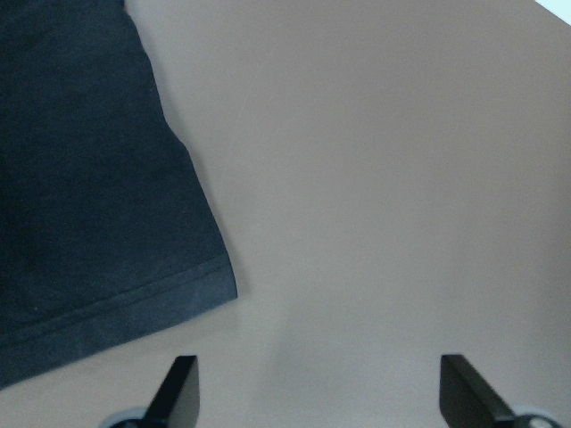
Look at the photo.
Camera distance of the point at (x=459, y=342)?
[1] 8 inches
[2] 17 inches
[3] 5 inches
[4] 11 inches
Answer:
4
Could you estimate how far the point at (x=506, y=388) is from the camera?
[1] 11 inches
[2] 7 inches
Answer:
1
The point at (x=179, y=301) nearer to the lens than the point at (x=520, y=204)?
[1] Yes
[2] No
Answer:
1
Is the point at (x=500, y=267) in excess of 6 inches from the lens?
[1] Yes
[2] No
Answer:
1
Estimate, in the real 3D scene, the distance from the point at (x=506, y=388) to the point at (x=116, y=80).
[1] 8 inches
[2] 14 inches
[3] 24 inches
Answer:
2
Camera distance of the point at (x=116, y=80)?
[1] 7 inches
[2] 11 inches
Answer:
2
